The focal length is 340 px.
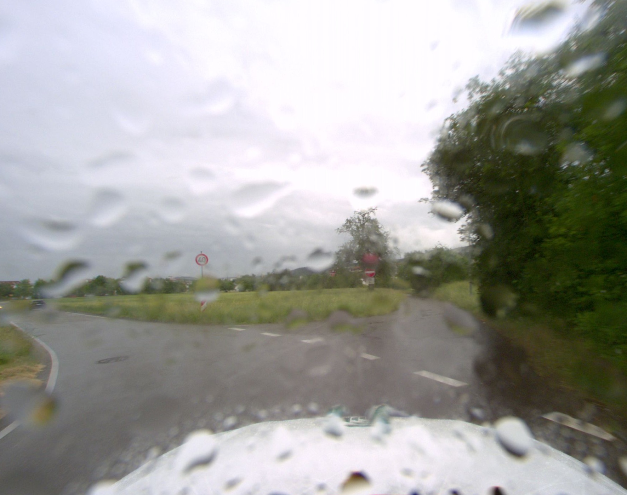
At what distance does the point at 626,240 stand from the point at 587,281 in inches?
28.8

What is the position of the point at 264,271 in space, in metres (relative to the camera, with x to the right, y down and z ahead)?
(-2.41, 1.28, 17.86)

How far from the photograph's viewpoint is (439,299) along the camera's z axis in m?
27.4

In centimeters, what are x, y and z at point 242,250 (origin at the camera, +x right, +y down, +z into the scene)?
(-345, 23, 1785)

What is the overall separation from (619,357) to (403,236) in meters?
15.3

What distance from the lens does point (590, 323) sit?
461 cm

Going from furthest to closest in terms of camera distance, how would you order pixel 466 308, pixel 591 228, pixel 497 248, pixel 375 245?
pixel 375 245
pixel 466 308
pixel 497 248
pixel 591 228

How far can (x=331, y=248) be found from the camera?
65.4 ft

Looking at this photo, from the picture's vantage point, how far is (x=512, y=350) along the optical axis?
269 inches

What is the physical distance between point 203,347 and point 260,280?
829cm

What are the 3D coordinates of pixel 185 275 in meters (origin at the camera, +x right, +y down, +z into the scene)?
(-6.04, 1.40, 17.31)

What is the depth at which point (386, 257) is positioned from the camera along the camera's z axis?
3893 cm

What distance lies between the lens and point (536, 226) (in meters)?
7.56

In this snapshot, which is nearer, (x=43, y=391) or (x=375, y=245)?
(x=43, y=391)

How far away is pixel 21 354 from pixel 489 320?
13947 millimetres

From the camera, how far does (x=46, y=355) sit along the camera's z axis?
10.7m

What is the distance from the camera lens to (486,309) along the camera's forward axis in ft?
41.3

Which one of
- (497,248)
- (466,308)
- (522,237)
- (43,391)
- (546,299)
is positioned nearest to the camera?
(43,391)

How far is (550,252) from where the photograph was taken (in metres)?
6.36

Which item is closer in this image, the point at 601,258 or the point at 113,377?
the point at 601,258

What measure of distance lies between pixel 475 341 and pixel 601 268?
156 inches

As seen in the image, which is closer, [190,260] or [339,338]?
[339,338]

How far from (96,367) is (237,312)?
833 centimetres
